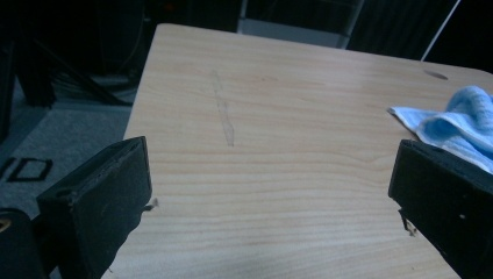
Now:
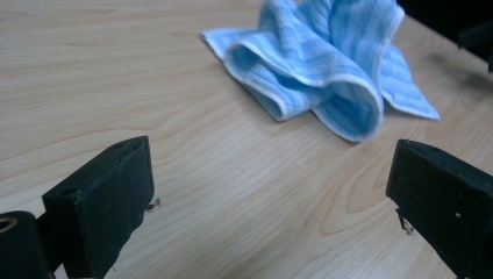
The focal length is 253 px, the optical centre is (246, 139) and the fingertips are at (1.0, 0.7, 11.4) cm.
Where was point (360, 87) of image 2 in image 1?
out of view
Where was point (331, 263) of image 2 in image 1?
out of view
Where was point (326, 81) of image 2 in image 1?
out of view
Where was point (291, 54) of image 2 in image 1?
[491, 132]
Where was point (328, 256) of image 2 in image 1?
out of view
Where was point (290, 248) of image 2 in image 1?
out of view
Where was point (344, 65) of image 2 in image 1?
out of view
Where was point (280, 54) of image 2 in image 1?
[478, 131]
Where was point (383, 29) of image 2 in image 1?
out of view
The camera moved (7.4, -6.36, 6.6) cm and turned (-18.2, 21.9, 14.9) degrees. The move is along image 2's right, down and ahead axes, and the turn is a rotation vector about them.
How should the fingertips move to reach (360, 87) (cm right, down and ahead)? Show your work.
Same point in image 1: out of view, so can't triangulate
Estimated depth ≈ 18.6 cm
Right of the camera = (x − centre x) × depth ÷ focal length = (360 − 246) × 18.6 ÷ 253 = 8.4 cm
Down from the camera = (y − centre y) × depth ÷ focal length = (87 − 139) × 18.6 ÷ 253 = -3.8 cm
From the fingertips = (right, down, depth) − fingertips = (8.4, -3.8, 18.6) − (1.0, 0.7, 11.4) = (7.4, -4.5, 7.2) cm
Is that point where the fingertips would close? no
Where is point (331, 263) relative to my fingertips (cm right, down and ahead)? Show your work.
Same point in image 1: out of view, so can't triangulate
Estimated depth ≈ 14.3 cm
Right of the camera = (x − centre x) × depth ÷ focal length = (331 − 246) × 14.3 ÷ 253 = 4.8 cm
Down from the camera = (y − centre y) × depth ÷ focal length = (263 − 139) × 14.3 ÷ 253 = 7.0 cm
From the fingertips = (right, down, depth) − fingertips = (4.8, 7.0, 14.3) − (1.0, 0.7, 11.4) = (3.8, 6.3, 2.9) cm
Is that point where the fingertips would close? no
